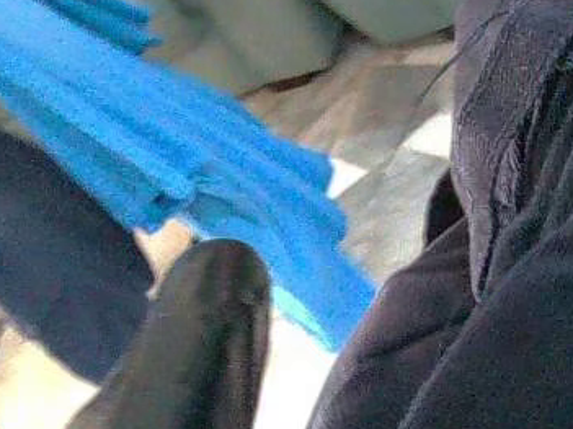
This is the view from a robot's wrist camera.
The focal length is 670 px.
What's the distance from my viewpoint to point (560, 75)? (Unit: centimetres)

approx. 8.1 centimetres

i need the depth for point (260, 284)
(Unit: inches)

approx. 3.6 inches

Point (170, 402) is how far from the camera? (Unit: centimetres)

approx. 6.6 centimetres

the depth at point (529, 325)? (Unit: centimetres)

approx. 6.6 centimetres

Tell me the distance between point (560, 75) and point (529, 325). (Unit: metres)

approx. 0.035 metres

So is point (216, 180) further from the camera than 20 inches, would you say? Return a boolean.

true

